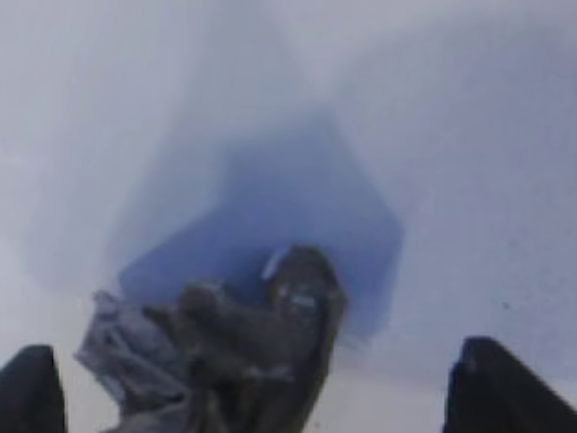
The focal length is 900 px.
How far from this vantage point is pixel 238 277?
0.13 metres

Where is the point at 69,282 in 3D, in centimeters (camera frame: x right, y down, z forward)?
(-3.2, 1.0, 13.0)

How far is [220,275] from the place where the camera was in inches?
5.10

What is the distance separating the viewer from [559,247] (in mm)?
127

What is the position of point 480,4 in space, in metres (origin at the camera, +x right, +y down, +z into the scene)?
(0.023, -0.026, 0.110)

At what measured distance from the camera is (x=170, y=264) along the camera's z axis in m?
0.13

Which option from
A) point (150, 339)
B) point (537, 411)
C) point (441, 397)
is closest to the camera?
point (537, 411)

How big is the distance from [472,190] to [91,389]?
65mm

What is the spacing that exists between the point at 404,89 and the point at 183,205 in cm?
3.4

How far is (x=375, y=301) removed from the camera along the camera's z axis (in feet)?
0.43

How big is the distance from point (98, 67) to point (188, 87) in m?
0.01

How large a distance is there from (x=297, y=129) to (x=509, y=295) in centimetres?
4.0

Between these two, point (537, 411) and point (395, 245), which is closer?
point (537, 411)

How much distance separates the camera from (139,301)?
0.430ft

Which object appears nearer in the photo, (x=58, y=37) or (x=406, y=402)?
(x=58, y=37)

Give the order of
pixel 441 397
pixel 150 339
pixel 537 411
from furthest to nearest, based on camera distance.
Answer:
1. pixel 441 397
2. pixel 150 339
3. pixel 537 411

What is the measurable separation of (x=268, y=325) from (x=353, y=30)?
1.51 inches

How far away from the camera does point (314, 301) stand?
12.0 cm

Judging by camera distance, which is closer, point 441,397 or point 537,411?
point 537,411

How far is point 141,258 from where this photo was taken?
128 mm

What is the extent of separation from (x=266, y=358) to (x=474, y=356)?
1.01 inches

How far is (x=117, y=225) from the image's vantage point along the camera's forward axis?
0.412 ft

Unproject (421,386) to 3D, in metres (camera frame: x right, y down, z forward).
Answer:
(0.020, 0.026, 0.139)
